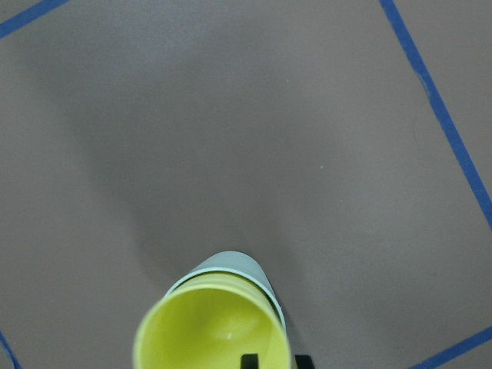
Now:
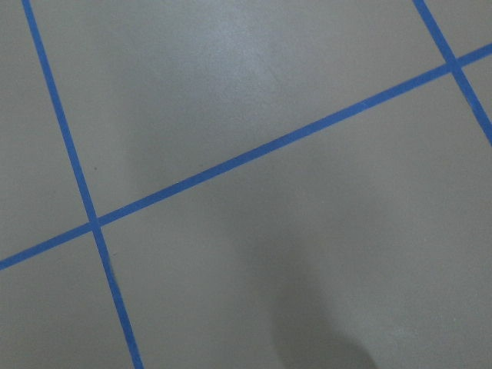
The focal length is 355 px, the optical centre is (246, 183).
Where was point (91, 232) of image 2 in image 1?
out of view
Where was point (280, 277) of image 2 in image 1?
[122, 144]
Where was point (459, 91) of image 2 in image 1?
out of view
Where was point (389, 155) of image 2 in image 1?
out of view
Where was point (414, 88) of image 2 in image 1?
out of view
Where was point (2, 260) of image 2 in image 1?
out of view
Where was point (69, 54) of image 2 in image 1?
out of view
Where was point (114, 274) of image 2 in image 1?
out of view
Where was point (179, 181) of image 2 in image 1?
out of view
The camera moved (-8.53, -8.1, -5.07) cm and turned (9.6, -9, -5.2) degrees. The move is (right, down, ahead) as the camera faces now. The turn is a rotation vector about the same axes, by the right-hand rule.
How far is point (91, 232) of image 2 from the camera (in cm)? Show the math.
Match in image 1: out of view, so can't triangulate
Estimated depth ≈ 38.3 cm
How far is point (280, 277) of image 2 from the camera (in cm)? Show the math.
Match in image 1: (122, 144)
Lens distortion: small
With the camera's turn undone = (122, 144) rotated by (-9.6, 9, 5.2) degrees = (184, 196)
Parallax in x = 184 − 280 = -96 px
Pixels from centre = 184 − 246 = -62 px
Depth = (focal length × move right − pixels from centre × move ahead) / parallax = (355 × (-8.53) − (-62) × (-5.07)) / (-96) = (-3028.15 − 314.34) / (-96) = -3342.49 / (-96) = 34.8 cm
